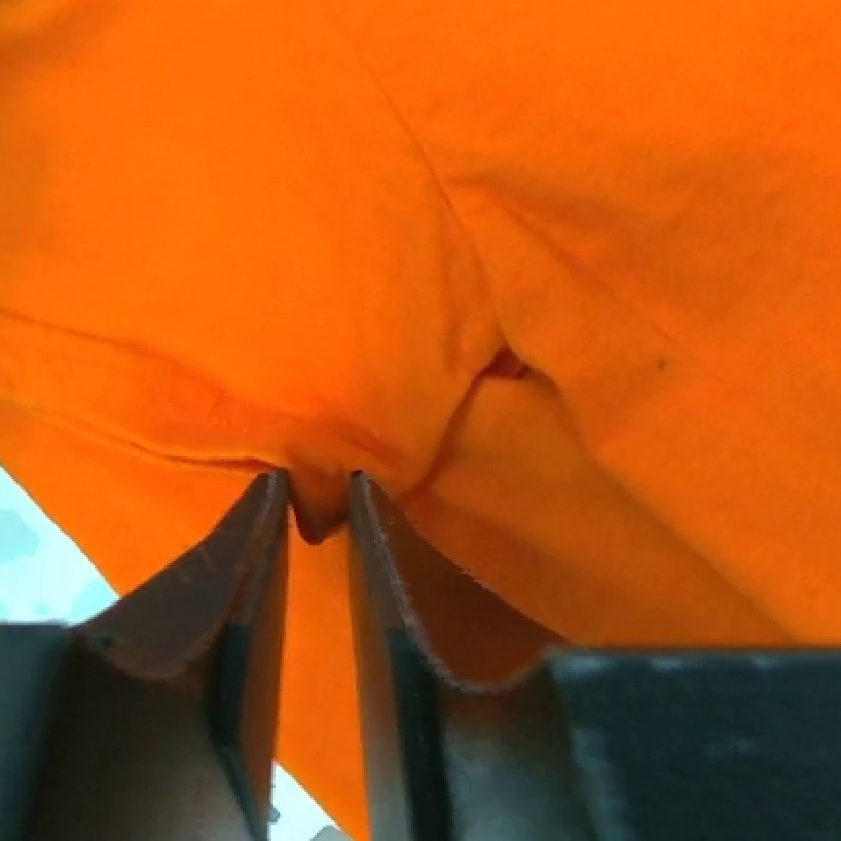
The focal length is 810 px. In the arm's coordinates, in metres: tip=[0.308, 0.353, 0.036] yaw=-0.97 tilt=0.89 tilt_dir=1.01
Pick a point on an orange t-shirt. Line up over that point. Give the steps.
Orange t-shirt: at (537, 208)
Going straight down, the gripper lands at: (332, 487)
Gap right in the image ≈ 0.038 m
Gap up in the image ≈ 0.050 m
Image right, in the arm's axes = (cos(yaw), sin(yaw)) = (cos(-0.97), sin(-0.97)) = (0.565, -0.825)
Image up, in the arm's axes = (-sin(yaw), cos(yaw)) = (0.825, 0.565)
Move = gap right · image right + gap up · image up = 0.038 · (0.565, -0.825) + 0.050 · (0.825, 0.565) = (0.063, -0.003) m
Goal = tip + move = (0.308, 0.353) + (0.063, -0.003) = (0.371, 0.350) m
Distance to move = √(0.063² + (-0.003)²) = 0.063 m
Lined up before the move (within 0.02 m)? 0.063 ≥ 0.02, so no
